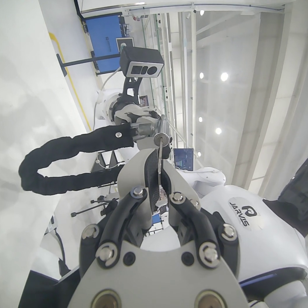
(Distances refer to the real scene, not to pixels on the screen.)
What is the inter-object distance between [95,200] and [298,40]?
600.7 centimetres

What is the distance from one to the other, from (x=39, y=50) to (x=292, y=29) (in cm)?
544.8

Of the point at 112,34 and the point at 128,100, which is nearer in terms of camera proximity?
the point at 128,100

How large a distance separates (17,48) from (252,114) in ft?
17.59

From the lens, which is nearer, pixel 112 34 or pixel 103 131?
pixel 103 131

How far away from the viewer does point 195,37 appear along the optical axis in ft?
14.71

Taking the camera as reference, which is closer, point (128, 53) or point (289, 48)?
point (128, 53)

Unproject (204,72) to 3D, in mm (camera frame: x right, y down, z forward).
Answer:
(1732, -2822, 4805)

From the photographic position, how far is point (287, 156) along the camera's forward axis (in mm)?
4172

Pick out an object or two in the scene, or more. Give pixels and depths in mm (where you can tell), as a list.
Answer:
- silver lock cylinder (161,137)
- black fabric sleeve (56,149)
- thin metal key (159,168): 117 mm

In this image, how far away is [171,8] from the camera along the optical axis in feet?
11.04

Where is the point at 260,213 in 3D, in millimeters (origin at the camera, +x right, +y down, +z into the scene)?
(271, 149, 329)

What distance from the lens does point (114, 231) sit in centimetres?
6.8

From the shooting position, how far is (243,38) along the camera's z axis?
3.75m

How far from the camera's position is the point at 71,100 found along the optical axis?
560 millimetres

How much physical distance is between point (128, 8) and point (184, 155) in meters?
3.90

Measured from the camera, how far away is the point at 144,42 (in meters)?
4.61

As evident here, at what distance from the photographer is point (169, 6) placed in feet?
10.87
